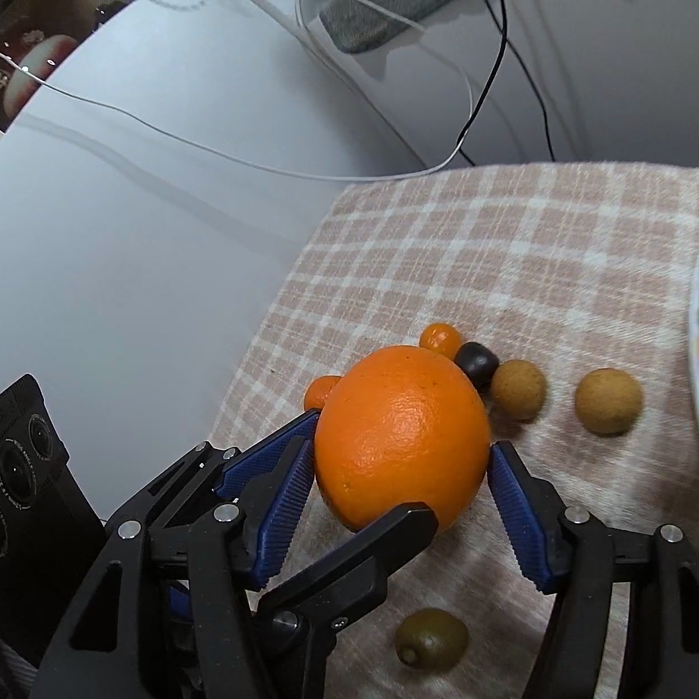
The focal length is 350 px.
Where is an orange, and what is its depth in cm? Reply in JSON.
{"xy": [402, 429], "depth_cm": 9.8}
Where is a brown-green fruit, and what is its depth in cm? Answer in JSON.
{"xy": [610, 396], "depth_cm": 11.3}
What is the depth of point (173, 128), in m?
0.236
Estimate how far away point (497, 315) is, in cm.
18.4
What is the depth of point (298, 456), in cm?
10.4
